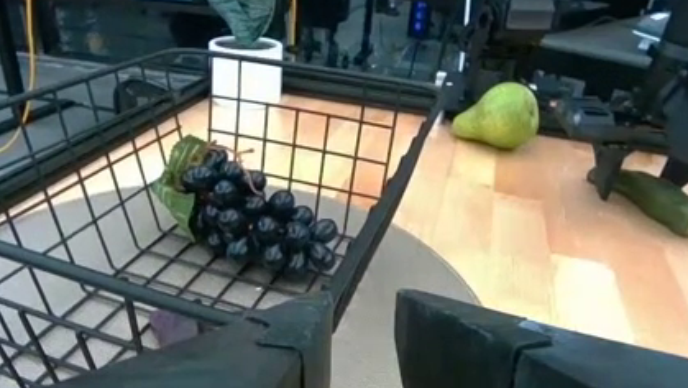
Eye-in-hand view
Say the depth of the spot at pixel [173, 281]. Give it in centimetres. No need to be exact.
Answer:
roughly 38 centimeters
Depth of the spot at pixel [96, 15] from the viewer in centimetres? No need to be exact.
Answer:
roughly 277 centimeters
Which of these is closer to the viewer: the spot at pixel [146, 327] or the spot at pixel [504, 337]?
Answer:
the spot at pixel [504, 337]
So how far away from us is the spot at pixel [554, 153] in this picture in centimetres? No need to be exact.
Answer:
roughly 71 centimeters
